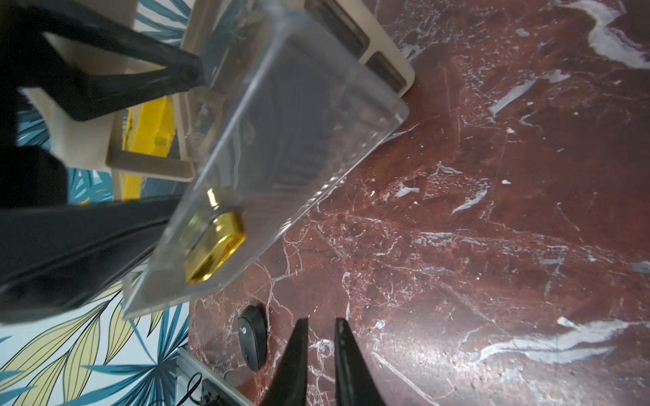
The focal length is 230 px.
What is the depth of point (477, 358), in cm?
19.5
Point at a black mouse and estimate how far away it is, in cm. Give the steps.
Location: (251, 319)
Endpoints: (239, 338), (266, 338)
Span in the image = 266 - 239 = 27 px
Actual span ≈ 4.9 cm
Depth = focal length * actual span / span in the image = 230 * 4.9 / 27 = 41.7 cm
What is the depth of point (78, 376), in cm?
53.5
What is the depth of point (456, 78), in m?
0.222
